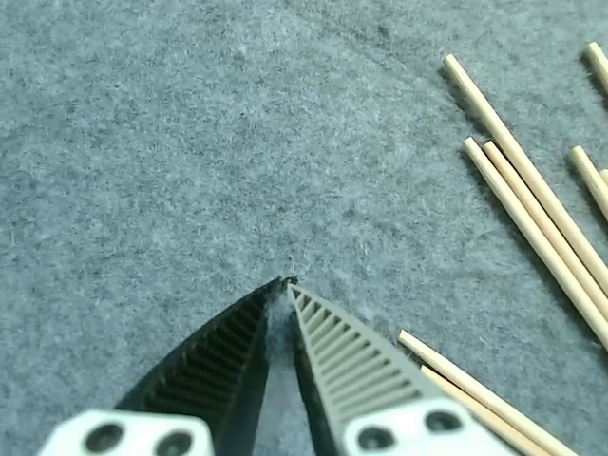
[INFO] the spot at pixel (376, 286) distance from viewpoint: 0.165 meters.
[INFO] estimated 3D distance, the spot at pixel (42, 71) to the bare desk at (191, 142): 0.077 meters.
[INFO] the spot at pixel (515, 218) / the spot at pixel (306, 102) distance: 0.095 meters.
